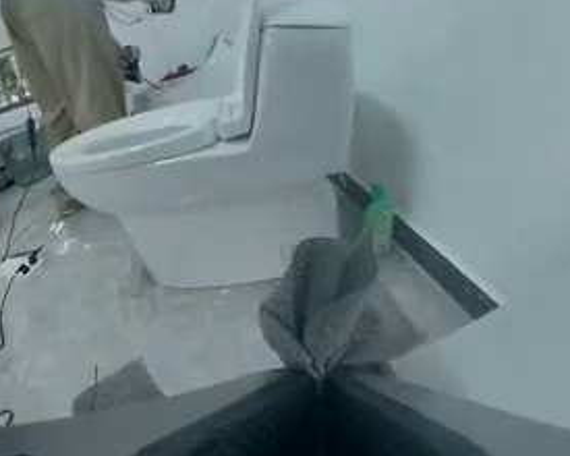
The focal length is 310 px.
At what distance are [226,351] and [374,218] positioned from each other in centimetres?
51.5

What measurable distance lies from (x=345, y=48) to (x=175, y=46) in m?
2.002

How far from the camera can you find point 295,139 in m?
0.657

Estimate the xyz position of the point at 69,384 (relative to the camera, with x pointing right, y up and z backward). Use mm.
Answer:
(-557, -400, -689)

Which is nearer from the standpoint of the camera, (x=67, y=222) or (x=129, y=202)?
(x=129, y=202)

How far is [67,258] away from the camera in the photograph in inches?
44.60

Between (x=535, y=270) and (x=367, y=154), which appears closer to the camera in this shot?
(x=535, y=270)

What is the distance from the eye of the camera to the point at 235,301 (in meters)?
0.856

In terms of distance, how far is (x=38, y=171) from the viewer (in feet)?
6.267

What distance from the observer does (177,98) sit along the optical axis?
1.578m

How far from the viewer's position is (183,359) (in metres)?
0.719

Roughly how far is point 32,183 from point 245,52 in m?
2.145

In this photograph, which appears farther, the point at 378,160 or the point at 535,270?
the point at 378,160

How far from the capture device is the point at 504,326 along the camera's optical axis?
12.9 cm

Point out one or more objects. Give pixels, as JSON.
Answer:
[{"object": "grey cloth", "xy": [326, 303]}]

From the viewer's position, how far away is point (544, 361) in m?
0.104

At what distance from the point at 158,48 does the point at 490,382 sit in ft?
8.825

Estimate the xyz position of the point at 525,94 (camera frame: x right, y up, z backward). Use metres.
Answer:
(0.410, 0.230, -0.423)
